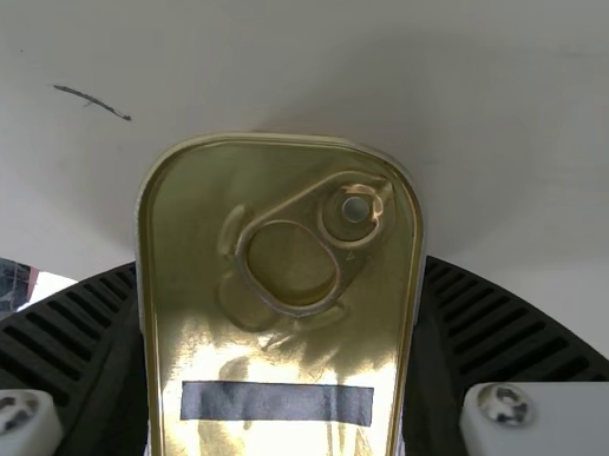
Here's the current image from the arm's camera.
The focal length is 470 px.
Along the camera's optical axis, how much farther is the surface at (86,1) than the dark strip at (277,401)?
1.4 in.
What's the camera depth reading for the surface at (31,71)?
5.3 in.
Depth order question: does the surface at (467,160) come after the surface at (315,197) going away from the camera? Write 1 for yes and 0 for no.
1
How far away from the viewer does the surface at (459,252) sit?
5.7 in.
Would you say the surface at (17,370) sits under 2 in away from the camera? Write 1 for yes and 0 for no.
0
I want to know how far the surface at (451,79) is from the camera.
5.2 in.
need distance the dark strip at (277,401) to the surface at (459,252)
3.1 in.
